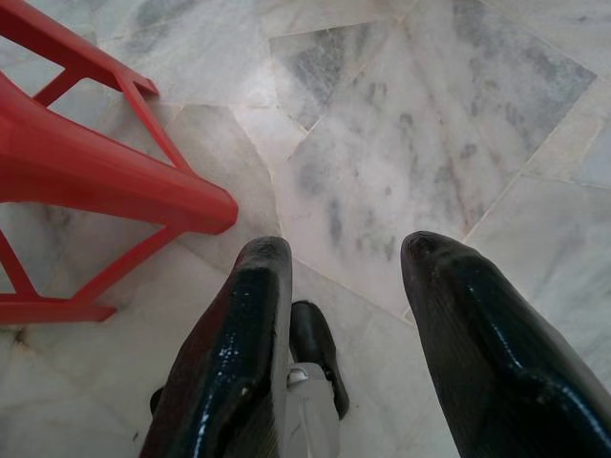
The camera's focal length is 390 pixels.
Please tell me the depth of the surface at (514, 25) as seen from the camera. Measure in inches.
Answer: roughly 25.9 in
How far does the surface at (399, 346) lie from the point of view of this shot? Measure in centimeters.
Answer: roughly 63.7 cm
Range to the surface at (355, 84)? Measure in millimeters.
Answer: roughly 680 mm
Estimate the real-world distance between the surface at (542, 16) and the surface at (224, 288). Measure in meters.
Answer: roughly 0.810 m
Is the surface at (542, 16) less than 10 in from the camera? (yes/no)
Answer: no
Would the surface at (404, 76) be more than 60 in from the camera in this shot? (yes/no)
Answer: no
